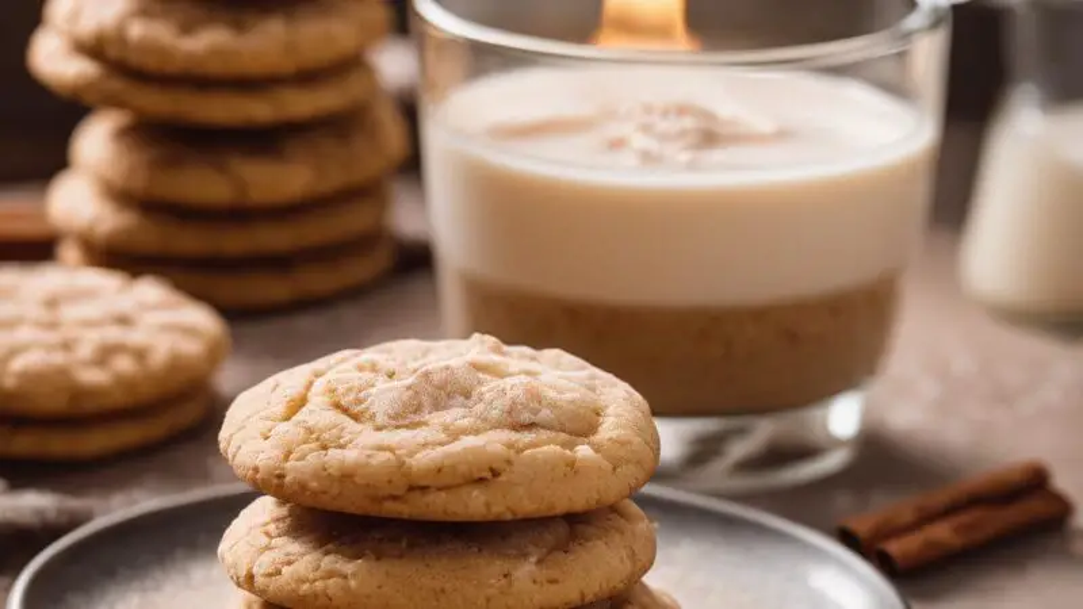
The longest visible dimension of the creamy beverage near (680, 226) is 4 inches.
